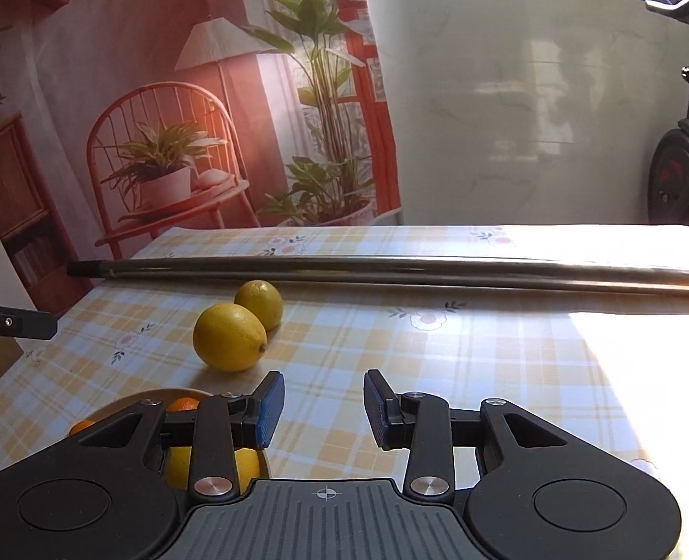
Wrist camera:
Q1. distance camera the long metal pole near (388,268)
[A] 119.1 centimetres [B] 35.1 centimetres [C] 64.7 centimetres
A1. B

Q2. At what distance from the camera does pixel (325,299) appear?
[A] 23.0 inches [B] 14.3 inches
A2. B

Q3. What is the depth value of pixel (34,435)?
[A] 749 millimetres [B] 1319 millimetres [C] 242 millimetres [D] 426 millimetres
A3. C

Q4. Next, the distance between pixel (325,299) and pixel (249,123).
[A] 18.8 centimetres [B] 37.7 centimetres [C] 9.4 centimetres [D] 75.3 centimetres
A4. D

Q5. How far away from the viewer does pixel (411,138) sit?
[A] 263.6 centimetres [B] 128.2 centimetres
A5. B

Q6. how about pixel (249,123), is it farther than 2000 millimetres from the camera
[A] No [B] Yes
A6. A

